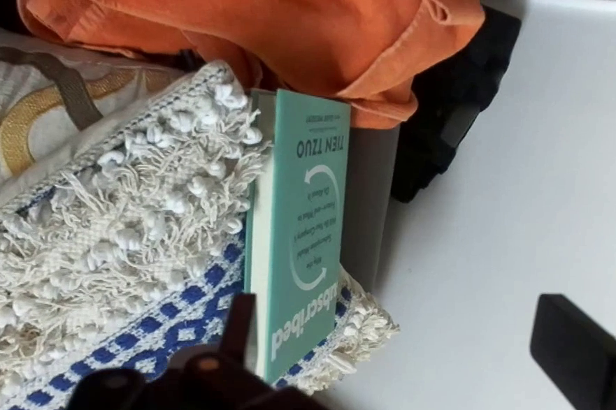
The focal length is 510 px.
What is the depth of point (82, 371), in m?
0.41
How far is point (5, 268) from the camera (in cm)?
33.0
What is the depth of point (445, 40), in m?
0.52
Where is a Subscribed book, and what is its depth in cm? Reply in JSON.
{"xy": [310, 223], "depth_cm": 45.8}
